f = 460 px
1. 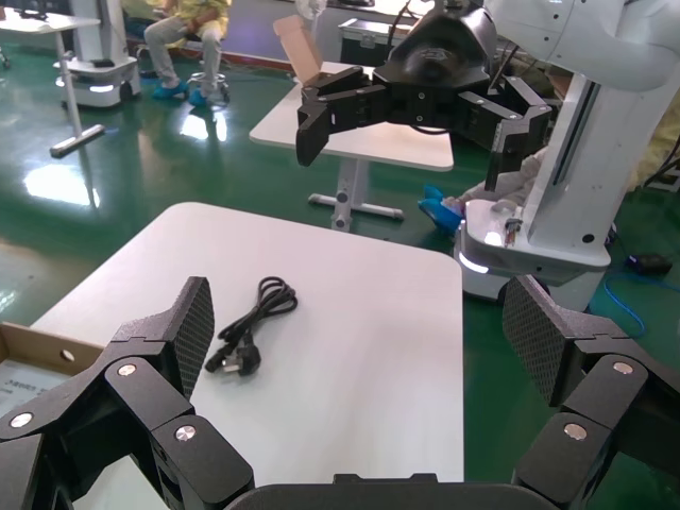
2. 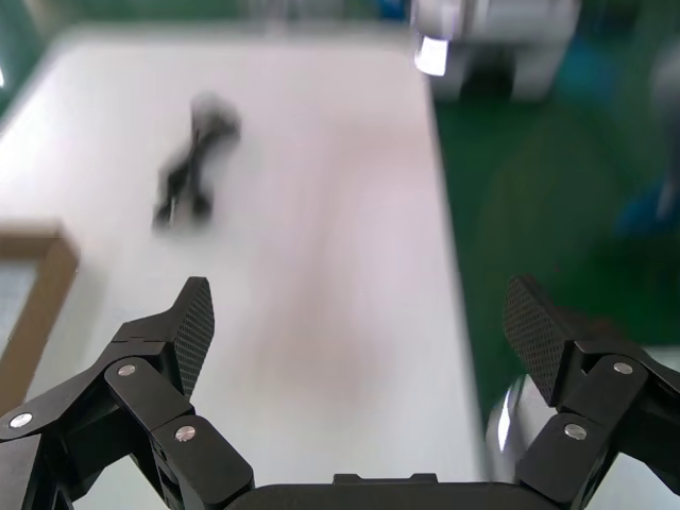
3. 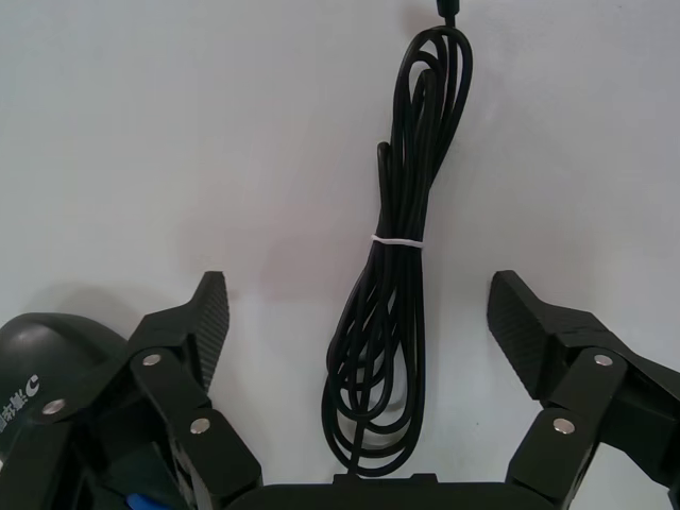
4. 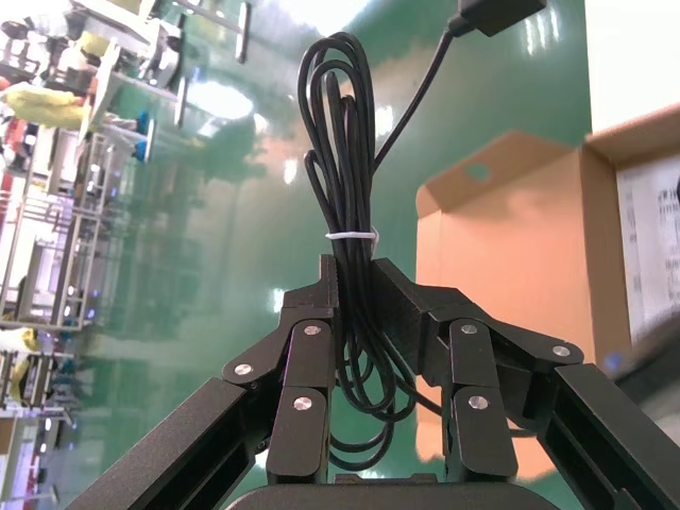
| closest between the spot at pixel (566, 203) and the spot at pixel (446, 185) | spot at pixel (566, 203) |
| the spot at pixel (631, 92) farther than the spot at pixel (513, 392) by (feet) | 1.0 |
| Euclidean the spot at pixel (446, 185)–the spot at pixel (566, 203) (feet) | 0.4 |
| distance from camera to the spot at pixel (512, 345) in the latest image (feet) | 0.4 |
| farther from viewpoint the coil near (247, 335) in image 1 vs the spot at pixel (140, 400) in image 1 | coil near (247, 335) in image 1 |
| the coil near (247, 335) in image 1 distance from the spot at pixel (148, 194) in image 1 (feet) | 7.3 |
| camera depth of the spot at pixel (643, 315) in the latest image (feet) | 1.2 |
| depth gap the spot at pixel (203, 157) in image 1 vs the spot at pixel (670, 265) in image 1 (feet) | 1.8 |
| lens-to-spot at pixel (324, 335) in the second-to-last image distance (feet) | 0.6 |
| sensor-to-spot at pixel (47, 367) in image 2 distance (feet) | 1.3 |
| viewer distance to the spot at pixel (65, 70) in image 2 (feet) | 1.9 |
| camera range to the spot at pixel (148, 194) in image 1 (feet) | 8.5 |
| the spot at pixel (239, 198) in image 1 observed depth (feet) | 8.7 |
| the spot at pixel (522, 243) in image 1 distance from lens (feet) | 6.4 |
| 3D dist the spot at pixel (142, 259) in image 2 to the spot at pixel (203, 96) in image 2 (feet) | 0.7 |
